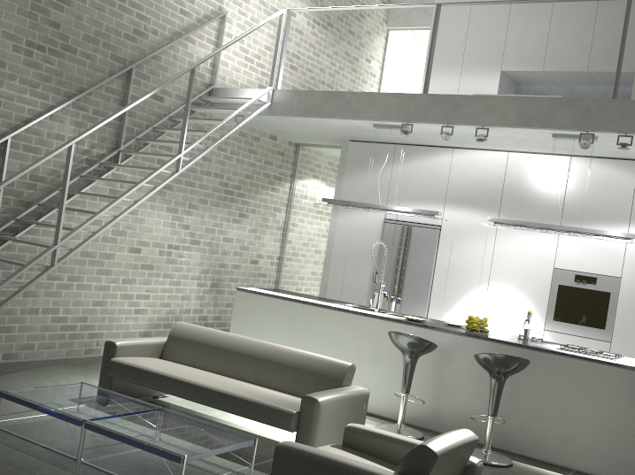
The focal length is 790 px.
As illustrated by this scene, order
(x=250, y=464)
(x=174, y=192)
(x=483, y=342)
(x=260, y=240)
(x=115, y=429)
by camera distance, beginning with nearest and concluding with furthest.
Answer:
(x=115, y=429) → (x=250, y=464) → (x=483, y=342) → (x=174, y=192) → (x=260, y=240)

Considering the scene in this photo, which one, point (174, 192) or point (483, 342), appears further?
point (174, 192)

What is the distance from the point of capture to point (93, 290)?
27.3ft

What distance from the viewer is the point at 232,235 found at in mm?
10384

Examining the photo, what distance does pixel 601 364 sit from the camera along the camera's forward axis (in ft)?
22.3

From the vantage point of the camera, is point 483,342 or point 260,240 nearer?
point 483,342

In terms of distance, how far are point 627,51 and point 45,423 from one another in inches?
350

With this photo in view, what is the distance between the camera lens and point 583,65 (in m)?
11.0

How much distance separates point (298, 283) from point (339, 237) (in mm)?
1336

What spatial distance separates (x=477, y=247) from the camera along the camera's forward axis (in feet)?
30.7

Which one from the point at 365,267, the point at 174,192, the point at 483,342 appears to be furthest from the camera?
the point at 365,267

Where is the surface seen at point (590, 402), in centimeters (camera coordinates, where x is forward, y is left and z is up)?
(682, -231, -140)

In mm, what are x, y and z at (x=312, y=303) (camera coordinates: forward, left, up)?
(8213, 58, -694)

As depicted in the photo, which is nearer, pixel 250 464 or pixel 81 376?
pixel 250 464

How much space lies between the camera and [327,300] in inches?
348

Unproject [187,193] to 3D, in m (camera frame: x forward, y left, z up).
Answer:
(9.47, 1.58, 0.54)

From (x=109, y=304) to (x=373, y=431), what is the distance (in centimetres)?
467

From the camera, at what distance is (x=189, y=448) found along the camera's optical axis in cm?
469

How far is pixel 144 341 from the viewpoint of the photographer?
6.73 m

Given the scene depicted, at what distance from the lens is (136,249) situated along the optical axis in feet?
29.0

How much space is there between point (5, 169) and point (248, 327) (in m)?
3.06

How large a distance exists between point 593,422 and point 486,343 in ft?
3.63

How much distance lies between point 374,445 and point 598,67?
799 cm
